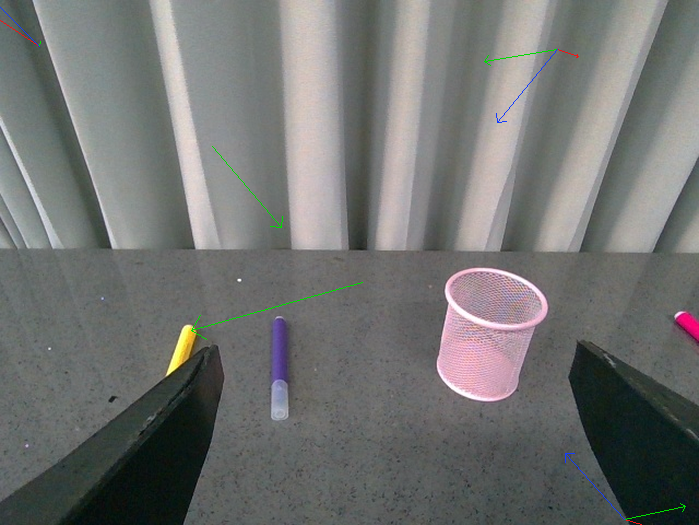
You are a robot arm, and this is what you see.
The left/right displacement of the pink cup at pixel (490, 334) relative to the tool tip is 109 millimetres right.
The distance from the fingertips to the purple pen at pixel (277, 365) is 352 millimetres.
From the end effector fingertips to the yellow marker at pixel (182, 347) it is 399 millimetres.
